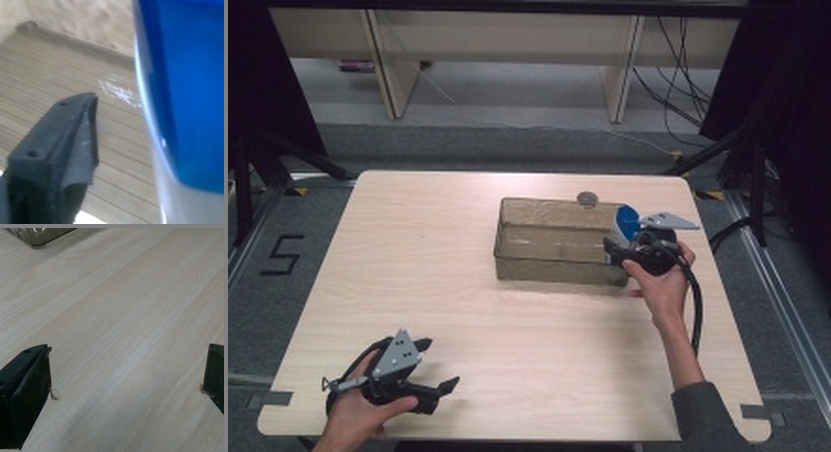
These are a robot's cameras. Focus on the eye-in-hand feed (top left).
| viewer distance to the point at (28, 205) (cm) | 7.2 |
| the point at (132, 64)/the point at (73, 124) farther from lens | point at (132, 64) |
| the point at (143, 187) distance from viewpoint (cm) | 20.9 |
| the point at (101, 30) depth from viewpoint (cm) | 28.5 |
